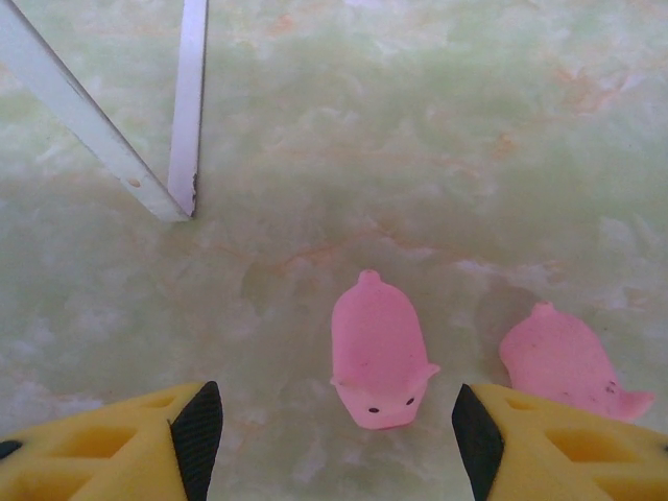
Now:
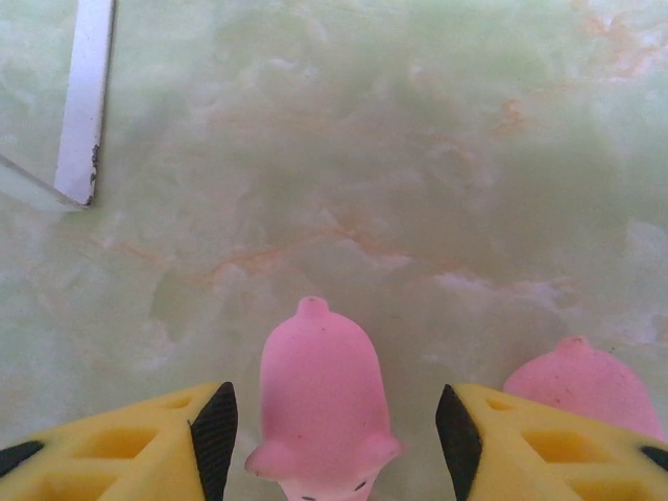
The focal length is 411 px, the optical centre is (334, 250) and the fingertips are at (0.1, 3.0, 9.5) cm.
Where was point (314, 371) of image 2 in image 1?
[373, 319]
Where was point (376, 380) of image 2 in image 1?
[417, 328]
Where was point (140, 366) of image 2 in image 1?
[235, 334]
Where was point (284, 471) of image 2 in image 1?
[356, 388]
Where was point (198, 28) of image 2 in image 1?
[266, 87]
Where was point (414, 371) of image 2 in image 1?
[442, 333]
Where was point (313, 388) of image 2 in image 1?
[373, 331]
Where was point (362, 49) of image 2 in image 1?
[390, 99]
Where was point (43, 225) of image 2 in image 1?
[157, 233]
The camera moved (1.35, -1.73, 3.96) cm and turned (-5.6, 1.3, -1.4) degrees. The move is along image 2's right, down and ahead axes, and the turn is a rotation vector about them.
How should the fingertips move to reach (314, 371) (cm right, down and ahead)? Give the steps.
Match in image 1: (373, 319)
Lens distortion: small
Without the rotation = (373, 319) rotated by (5.6, -1.3, 1.4) degrees = (362, 279)
Parallax in y = 279 - 371 = -92 px
Pixels from centre = 279 - 250 = 29 px
Depth = (focal length * move down - pixels from centre * move ahead) / parallax = (411 * (-1.73) - 29 * 3.96) / (-92) = (-711.03 - 114.84) / (-92) = -825.87 / (-92) = 9.0 cm
Right of the camera = (x - centre x) * depth / focal length = (314 - 334) * 9.0 / 411 = -0.4 cm
Down from the camera = (y - centre y) * depth / focal length = (371 - 250) * 9.0 / 411 = 2.6 cm
From the fingertips = (right, down, depth) - fingertips = (-0.4, 2.6, 9.0) - (0.1, 3.0, 9.5) = (-0.5, -0.4, -0.5) cm
Would closing now pinch that exact spot? yes
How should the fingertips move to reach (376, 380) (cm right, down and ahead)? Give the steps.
Match in image 1: (417, 328)
Lens distortion: small
Without the rotation = (417, 328) rotated by (5.6, -1.3, 1.4) degrees = (405, 289)
Parallax in y = 289 - 380 = -91 px
Pixels from centre = 289 - 250 = 39 px
Depth = (focal length * move down - pixels from centre * move ahead) / parallax = (411 * (-1.73) - 39 * 3.96) / (-91) = (-711.03 - 154.44) / (-91) = -865.47 / (-91) = 9.5 cm
Right of the camera = (x - centre x) * depth / focal length = (376 - 334) * 9.5 / 411 = 1.0 cm
Down from the camera = (y - centre y) * depth / focal length = (380 - 250) * 9.5 / 411 = 3.0 cm
From the fingertips = (right, down, depth) - fingertips = (1.0, 3.0, 9.5) - (0.1, 3.0, 9.5) = (0.9, 0.0, 0.0) cm
Would closing now pinch that exact spot? yes
